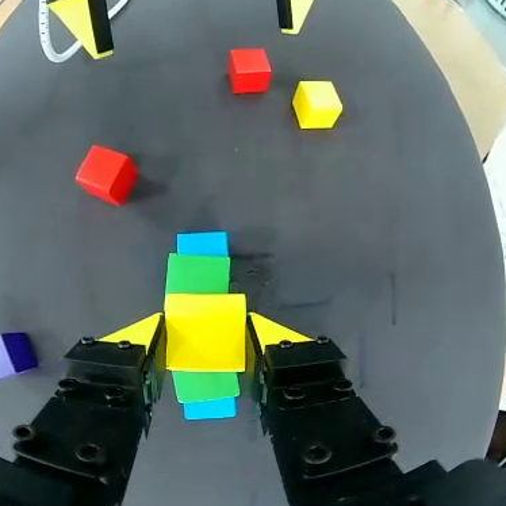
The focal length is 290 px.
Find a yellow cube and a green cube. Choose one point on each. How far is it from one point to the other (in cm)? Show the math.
Yellow cube: pixel (317, 102), depth ≈ 20.4 cm
Green cube: pixel (194, 273), depth ≈ 13.2 cm
Difference in the image plane ≈ 14.7 cm
Depth difference = 20.4 − 13.2 = 7.2 cm
Total distance = √(difference in the image plane² + depth difference²) = √(14.7² + 7.2²) = 16.4 cm
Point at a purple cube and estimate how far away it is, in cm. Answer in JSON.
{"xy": [7, 352], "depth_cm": 14.0}
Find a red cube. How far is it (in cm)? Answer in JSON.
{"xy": [108, 172], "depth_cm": 18.3}
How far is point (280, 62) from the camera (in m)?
0.256
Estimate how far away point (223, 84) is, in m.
0.244
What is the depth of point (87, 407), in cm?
5.3
